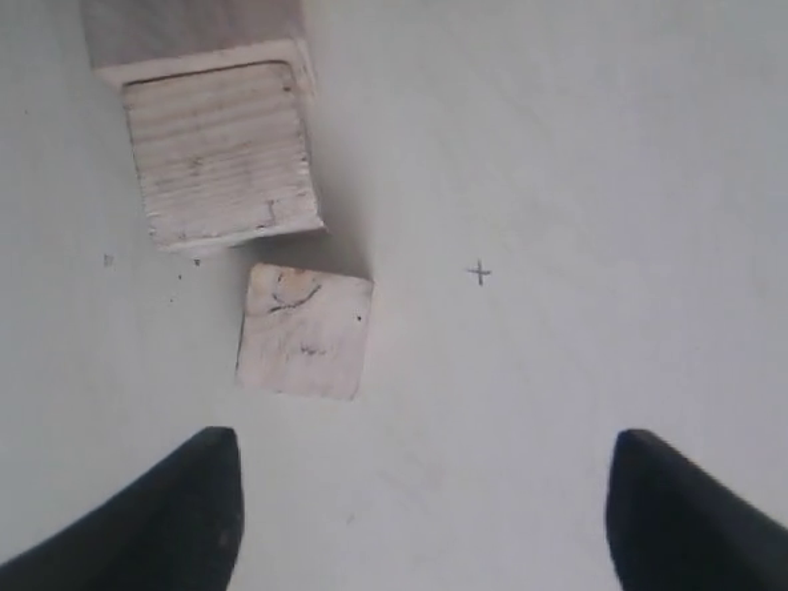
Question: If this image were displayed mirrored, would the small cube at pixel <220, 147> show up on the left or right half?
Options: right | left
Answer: right

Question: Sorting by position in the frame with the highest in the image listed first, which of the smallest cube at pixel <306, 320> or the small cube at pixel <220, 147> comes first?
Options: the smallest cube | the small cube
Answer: the small cube

